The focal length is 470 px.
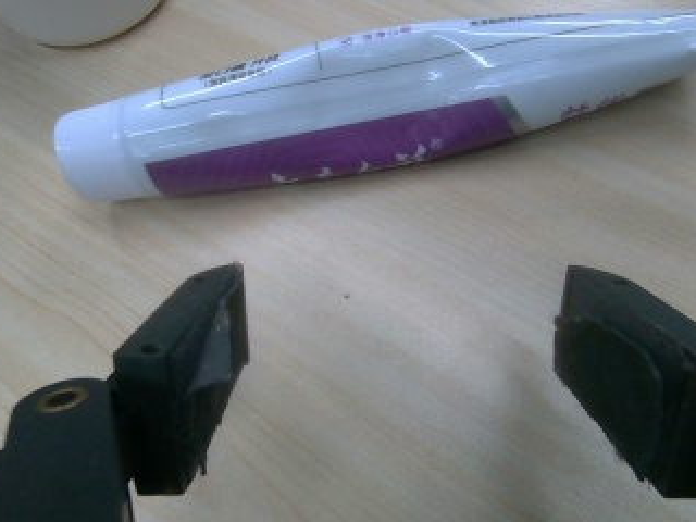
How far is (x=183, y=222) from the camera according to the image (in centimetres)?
14.8

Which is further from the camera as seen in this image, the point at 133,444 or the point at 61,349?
the point at 61,349

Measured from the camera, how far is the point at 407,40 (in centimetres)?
12.6

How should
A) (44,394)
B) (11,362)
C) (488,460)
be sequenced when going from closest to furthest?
(44,394), (488,460), (11,362)

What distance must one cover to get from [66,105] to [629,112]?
195 millimetres

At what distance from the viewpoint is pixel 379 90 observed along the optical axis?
12.9cm

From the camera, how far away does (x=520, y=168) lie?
143 mm

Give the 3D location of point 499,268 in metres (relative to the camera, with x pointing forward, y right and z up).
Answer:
(0.131, 0.042, -0.002)

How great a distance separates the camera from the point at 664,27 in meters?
0.119

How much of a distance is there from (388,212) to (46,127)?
0.128 m

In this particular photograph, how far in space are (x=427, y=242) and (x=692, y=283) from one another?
0.234 ft

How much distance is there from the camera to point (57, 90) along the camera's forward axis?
178 millimetres

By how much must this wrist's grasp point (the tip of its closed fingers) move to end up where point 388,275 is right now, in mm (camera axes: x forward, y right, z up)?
(21, 0, 2)

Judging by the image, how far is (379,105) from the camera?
0.130 meters

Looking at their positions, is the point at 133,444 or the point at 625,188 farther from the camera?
the point at 625,188

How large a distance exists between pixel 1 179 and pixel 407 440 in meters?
0.159

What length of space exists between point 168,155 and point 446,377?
0.096m

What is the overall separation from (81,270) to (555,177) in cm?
14.6

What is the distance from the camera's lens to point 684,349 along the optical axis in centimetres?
6.1

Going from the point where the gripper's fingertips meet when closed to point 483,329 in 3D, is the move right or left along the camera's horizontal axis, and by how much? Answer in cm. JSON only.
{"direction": "right", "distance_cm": 2.5}

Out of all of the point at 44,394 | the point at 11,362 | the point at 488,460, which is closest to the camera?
the point at 44,394

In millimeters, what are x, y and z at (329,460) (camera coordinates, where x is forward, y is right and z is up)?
(116, -4, -49)

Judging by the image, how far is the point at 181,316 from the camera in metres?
0.075

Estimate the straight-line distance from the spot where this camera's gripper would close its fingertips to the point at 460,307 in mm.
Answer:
25

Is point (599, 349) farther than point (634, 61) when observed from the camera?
No

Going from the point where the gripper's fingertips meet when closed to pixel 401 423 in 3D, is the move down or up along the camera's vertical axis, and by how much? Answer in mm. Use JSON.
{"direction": "down", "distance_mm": 34}

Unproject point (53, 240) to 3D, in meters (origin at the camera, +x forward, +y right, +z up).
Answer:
(0.150, -0.093, 0.007)
